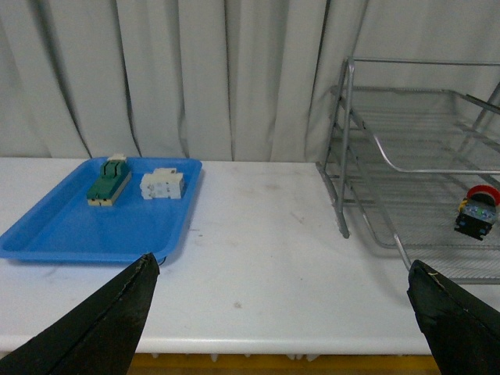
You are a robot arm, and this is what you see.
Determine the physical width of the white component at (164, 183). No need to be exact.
8 centimetres or so.

